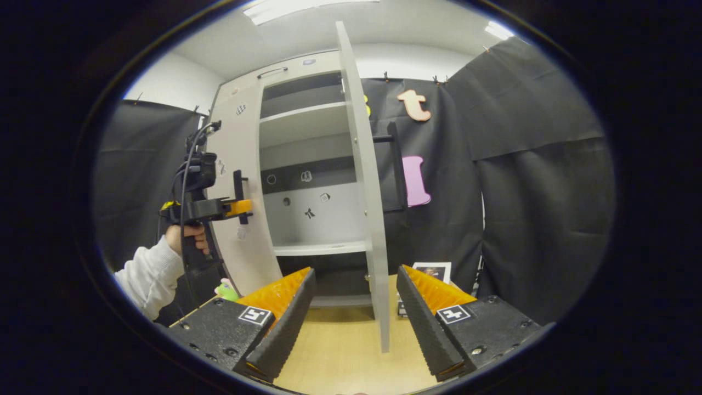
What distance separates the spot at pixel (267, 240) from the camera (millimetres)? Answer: 230 millimetres
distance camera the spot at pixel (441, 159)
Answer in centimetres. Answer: 49.5 centimetres
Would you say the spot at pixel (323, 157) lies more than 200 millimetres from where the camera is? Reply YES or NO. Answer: YES
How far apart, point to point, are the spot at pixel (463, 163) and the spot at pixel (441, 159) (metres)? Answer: 0.085 metres
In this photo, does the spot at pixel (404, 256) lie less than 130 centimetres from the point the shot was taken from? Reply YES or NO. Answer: YES
